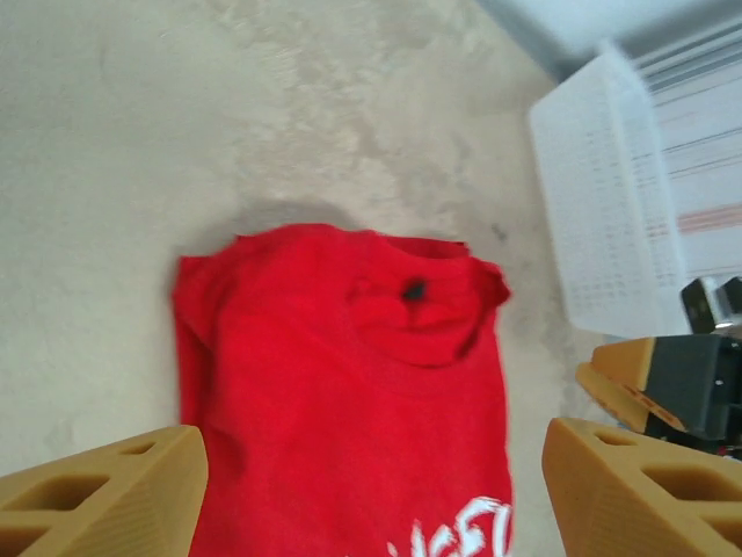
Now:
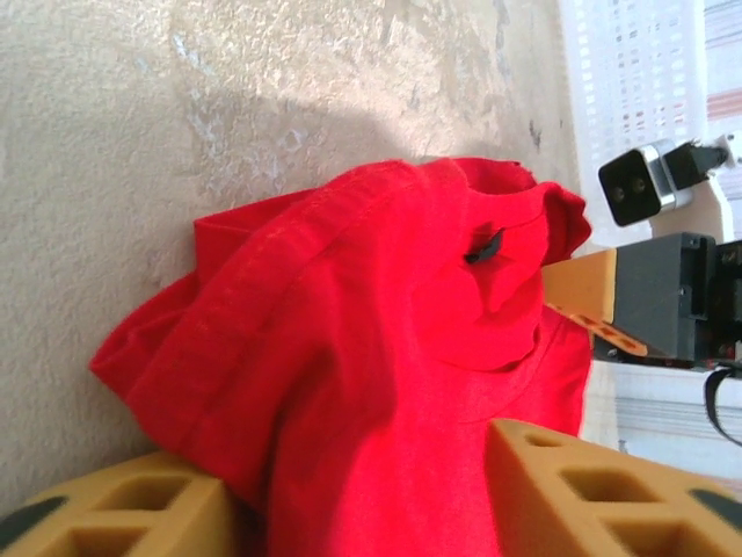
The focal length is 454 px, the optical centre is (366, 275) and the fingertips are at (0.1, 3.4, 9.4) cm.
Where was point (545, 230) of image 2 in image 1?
[464, 287]
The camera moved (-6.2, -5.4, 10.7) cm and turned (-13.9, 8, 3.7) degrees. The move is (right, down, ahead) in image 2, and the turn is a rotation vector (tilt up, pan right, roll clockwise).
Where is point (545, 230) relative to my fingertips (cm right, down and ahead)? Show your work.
In image 1: (464, 287)
Lens distortion: small
Without the rotation = (464, 287) rotated by (13.9, -8, -3.7) degrees = (397, 172)
Parallax in x = 397 - 545 = -148 px
Pixels from centre = 397 - 366 = 31 px
Depth = (focal length * move right - pixels from centre * move ahead) / parallax = (454 * (-6.2) - 31 * 10.7) / (-148) = (-2814.8 - 331.7) / (-148) = -3146.5 / (-148) = 21.3 cm
Right of the camera = (x - centre x) * depth / focal length = (545 - 366) * 21.3 / 454 = 8.4 cm
Down from the camera = (y - centre y) * depth / focal length = (230 - 275) * 21.3 / 454 = -2.1 cm
From the fingertips = (right, down, depth) - fingertips = (8.4, -2.1, 21.3) - (0.1, 3.4, 9.4) = (8.3, -5.5, 11.9) cm
Between the fingers? no
